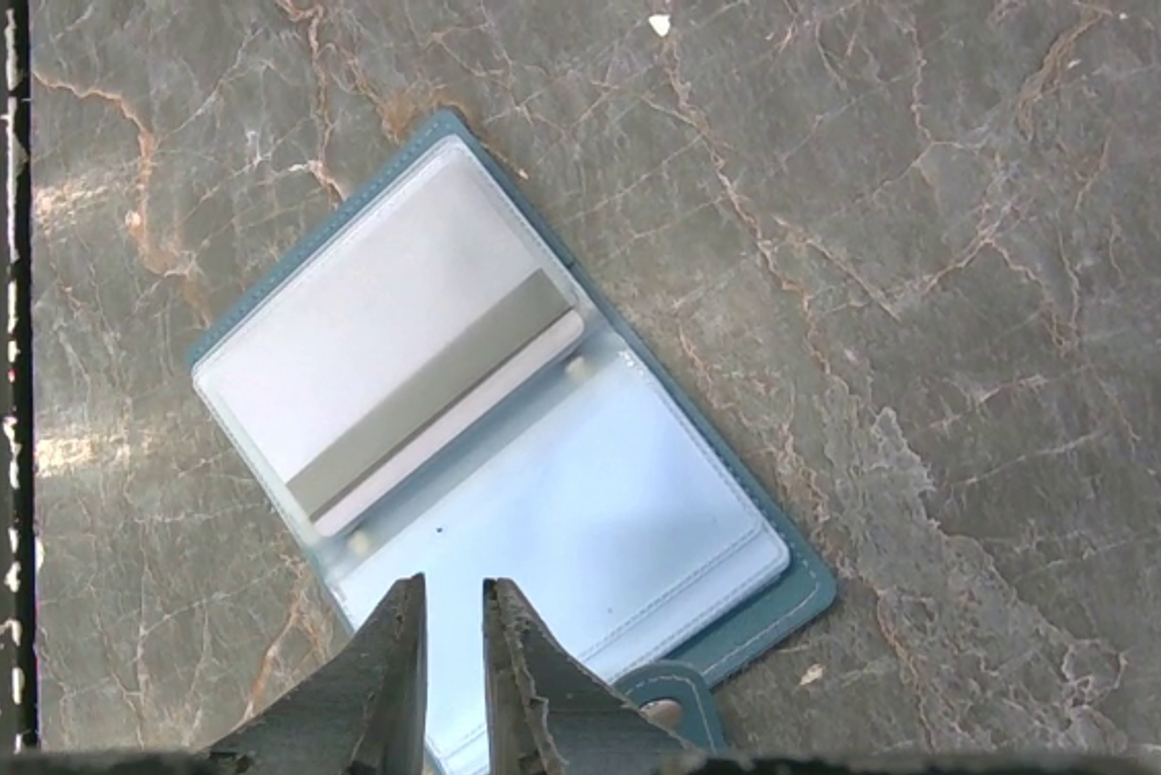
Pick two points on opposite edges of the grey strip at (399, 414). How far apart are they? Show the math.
Real size ≈ 8.4 cm
Endpoints: (296, 499), (554, 288)
Size in pixels = sqrt((554 - 296)^2 + (499 - 288)^2) = 333 px
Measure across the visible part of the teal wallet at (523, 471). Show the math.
Real size ≈ 10.0 cm
Endpoints: (344, 619), (657, 362)
Size in pixels = sqrt((657 - 344)^2 + (619 - 362)^2) = 405 px
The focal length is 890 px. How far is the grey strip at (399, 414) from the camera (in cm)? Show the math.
Distance from the camera = focal length * real size / size in pixels = 890 * 8.4 / 333 = 22.5 cm
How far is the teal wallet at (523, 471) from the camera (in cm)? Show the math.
Distance from the camera = focal length * real size / size in pixels = 890 * 10.0 / 405 = 22.0 cm
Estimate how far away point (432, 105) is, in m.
0.243
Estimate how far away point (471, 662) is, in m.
0.213
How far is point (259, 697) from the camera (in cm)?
24.4
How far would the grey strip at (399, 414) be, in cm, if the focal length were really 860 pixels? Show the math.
Distance from the camera = focal length * real size / size in pixels = 860 * 8.4 / 333 = 21.7 cm
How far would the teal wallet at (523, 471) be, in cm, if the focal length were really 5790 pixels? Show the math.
Distance from the camera = focal length * real size / size in pixels = 5790 * 10.0 / 405 = 143.0 cm
